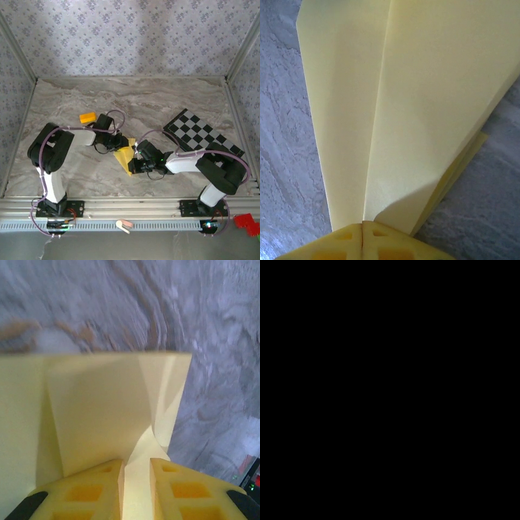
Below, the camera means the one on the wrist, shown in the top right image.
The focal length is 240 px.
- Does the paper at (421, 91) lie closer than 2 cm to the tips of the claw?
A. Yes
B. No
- B
